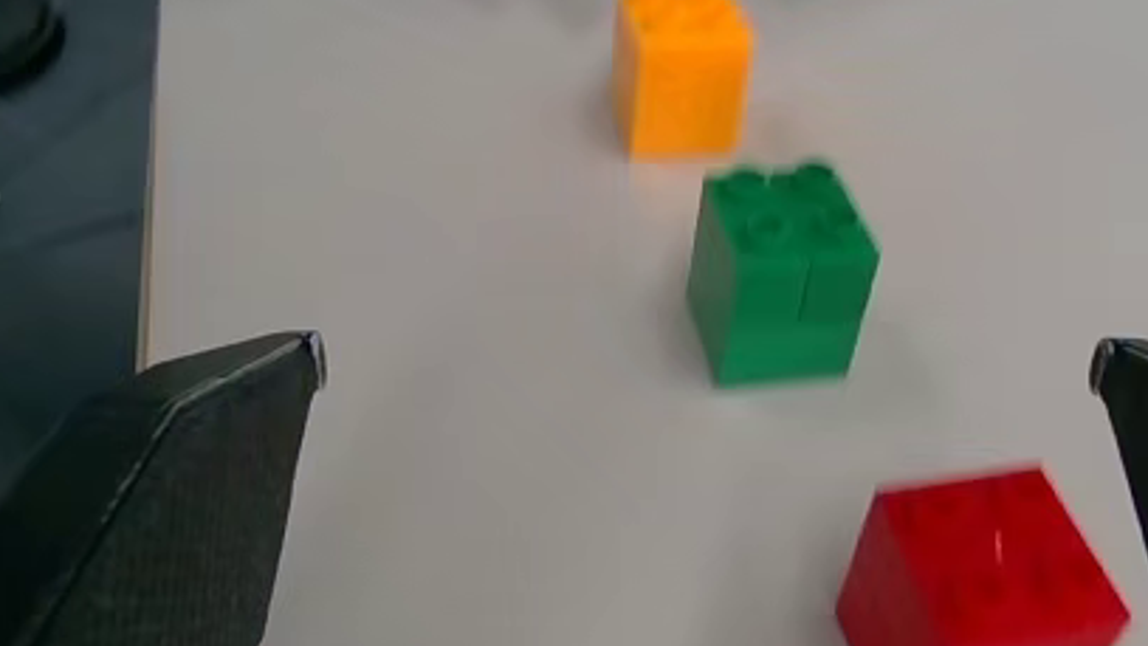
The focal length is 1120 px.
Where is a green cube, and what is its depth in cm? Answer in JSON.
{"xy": [785, 249], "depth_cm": 22.7}
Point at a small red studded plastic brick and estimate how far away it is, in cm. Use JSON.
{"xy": [980, 610], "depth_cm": 16.9}
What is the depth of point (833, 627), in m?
0.21
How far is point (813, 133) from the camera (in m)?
0.33
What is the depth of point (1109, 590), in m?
0.17
